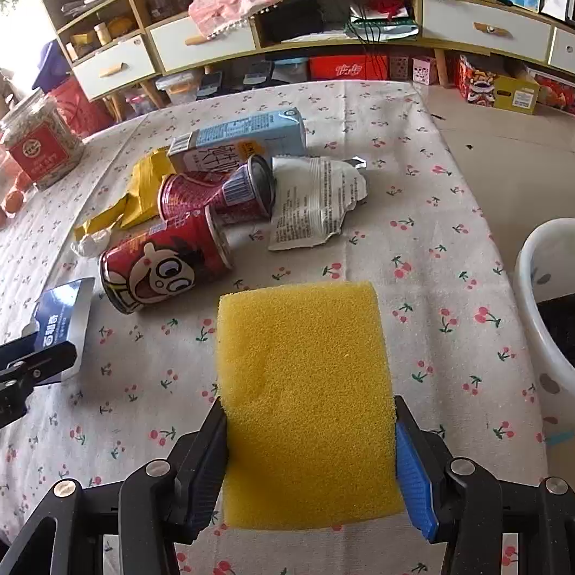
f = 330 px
Any idea how wide the yellow sponge is? Roughly is fine. Tell me briefly. -> Somewhere near 6 cm.
From where this photo was taken, how far away is the white wrapper? Roughly is fine. Tell me briefly. -> 23 cm from the camera.
What distance is there between the white wrapper @ (317, 204) and the yellow sponge @ (306, 399)? Roughly is fine. Tell me briefly. -> approx 16 cm
What's the camera's distance to the yellow sponge? Roughly is fine. Tell me briefly. -> I'd say 11 cm.
